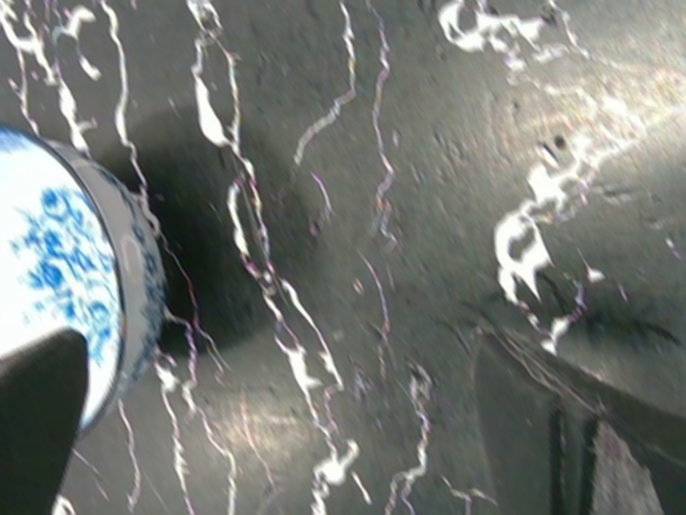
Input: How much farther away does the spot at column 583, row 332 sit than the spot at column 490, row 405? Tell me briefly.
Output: 2.8 inches more distance.
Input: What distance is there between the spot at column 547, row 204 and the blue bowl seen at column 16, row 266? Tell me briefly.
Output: I get 8.5 inches.
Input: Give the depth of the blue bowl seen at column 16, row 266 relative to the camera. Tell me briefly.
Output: It's about 11.5 inches away.
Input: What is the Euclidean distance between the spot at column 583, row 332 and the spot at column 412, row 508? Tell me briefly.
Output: About 3.4 inches.
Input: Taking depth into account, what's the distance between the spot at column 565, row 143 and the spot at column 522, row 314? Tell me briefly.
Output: roughly 2.1 inches
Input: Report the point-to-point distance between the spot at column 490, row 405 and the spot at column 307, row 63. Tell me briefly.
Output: The distance is about 5.7 inches.
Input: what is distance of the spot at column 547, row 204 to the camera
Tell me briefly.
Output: Its depth is about 8.3 inches.
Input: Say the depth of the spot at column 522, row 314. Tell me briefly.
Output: Looks like 8.6 inches.
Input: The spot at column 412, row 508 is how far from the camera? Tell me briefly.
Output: It's roughly 9.6 inches from the lens.
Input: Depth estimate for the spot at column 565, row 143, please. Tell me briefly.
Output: Somewhere near 8.1 inches.
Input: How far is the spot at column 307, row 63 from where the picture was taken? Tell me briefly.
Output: 9.5 inches.
